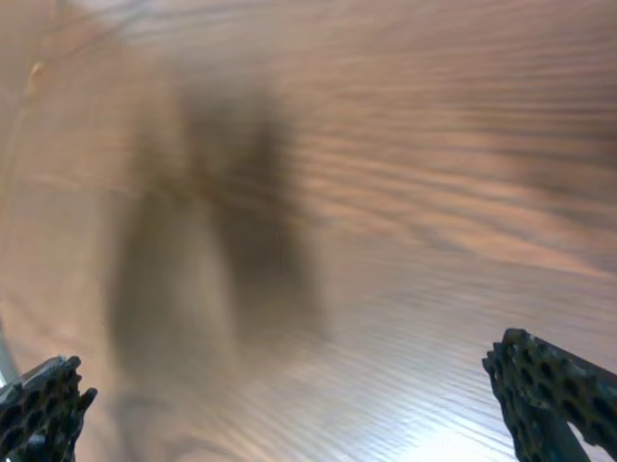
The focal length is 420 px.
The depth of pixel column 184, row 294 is 0.378 m.
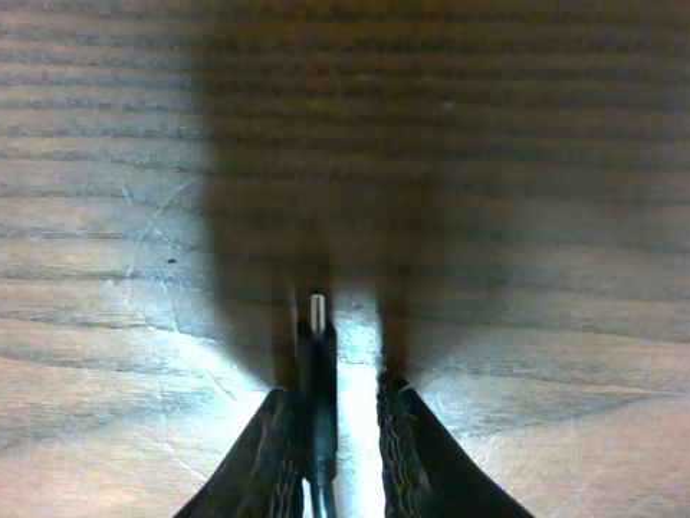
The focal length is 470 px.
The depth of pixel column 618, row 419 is 0.101 m.
